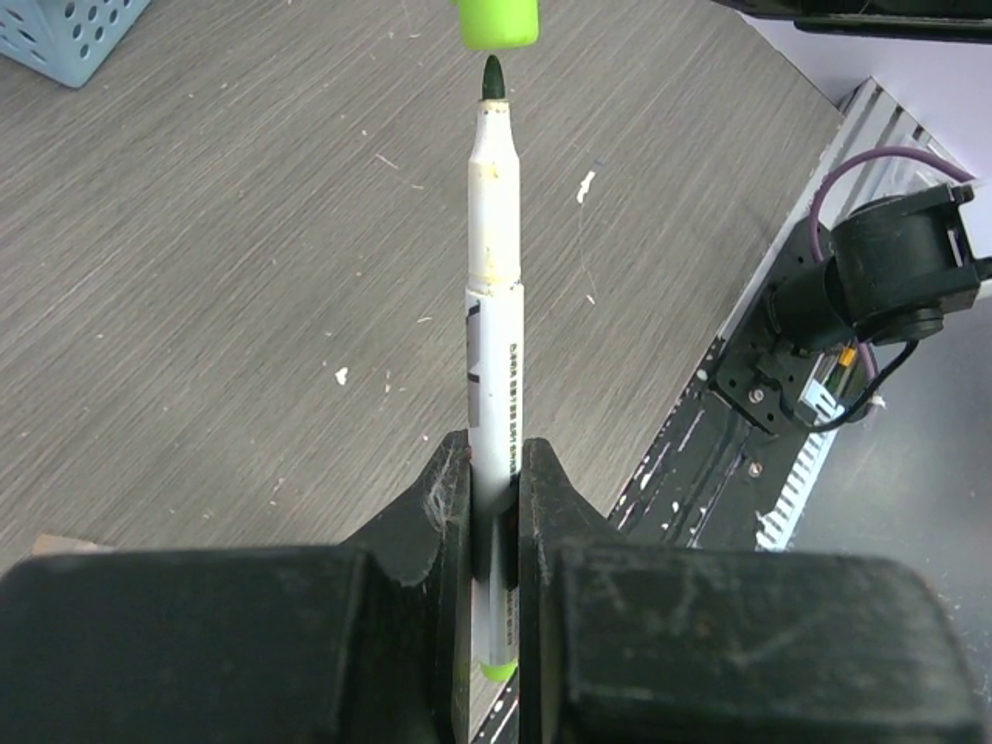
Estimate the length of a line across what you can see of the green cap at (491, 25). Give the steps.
True size ≈ 1.1 cm
Edges: (461, 25), (538, 25)
Size in the image = 538 - 461 = 77 px
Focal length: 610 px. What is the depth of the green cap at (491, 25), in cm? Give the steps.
Depth = focal length * true size / size in the image = 610 * 1.1 / 77 = 8.7 cm
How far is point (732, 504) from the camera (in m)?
0.433
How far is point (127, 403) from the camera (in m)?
0.325
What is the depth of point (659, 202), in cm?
48.3
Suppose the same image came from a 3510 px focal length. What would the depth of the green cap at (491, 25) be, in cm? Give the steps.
Depth = focal length * true size / size in the image = 3510 * 1.1 / 77 = 50.1 cm
